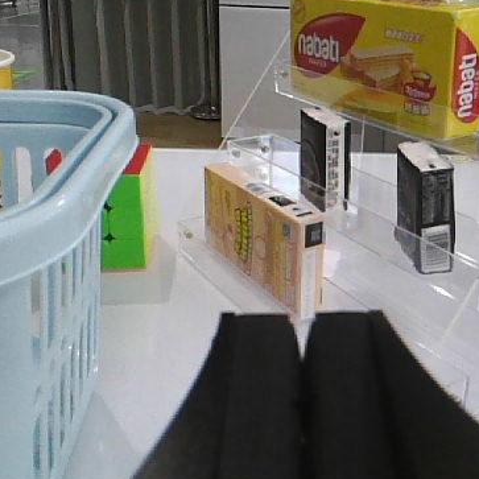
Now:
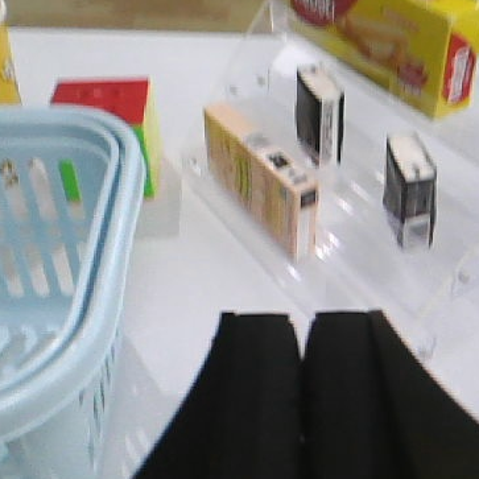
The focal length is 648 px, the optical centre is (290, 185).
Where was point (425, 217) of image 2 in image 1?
[444, 228]
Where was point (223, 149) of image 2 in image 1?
[222, 208]
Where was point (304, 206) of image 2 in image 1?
[309, 245]
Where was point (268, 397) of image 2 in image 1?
on the gripper
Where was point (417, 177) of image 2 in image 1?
[432, 170]
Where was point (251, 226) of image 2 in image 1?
[251, 287]
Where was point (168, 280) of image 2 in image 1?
[155, 333]
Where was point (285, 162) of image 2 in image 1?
[289, 202]
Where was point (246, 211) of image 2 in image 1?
[245, 276]
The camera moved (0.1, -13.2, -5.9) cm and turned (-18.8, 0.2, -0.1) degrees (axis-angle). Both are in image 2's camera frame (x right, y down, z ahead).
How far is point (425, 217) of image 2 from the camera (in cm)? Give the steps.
In image 1: (444, 228)
Lens distortion: small
Corrected for the turn = (444, 228) rotated by (18.8, -0.2, 0.1) degrees = (447, 12)
Disparity in y = 12 - 217 = -205 px
Pixels from centre = 12 - 185 = -173 px
Depth = (focal length × move down - pixels from centre × move ahead) / disparity = (648 × (-13.2) - (-173) × (-5.9)) / (-205) = (-8553.6 - 1020.7) / (-205) = -9574.3 / (-205) = 46.7 cm
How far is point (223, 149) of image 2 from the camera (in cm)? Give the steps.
In image 1: (222, 208)
Lens distortion: small
Corrected for the turn = (222, 208) rotated by (18.8, -0.2, 0.1) degrees = (217, -10)
Disparity in y = -10 - 149 = -159 px
Pixels from centre = -10 - 185 = -195 px
Depth = (focal length × move down - pixels from centre × move ahead) / disparity = (648 × (-13.2) - (-195) × (-5.9)) / (-159) = (-8553.6 - 1150.5) / (-159) = -9704.1 / (-159) = 61.0 cm
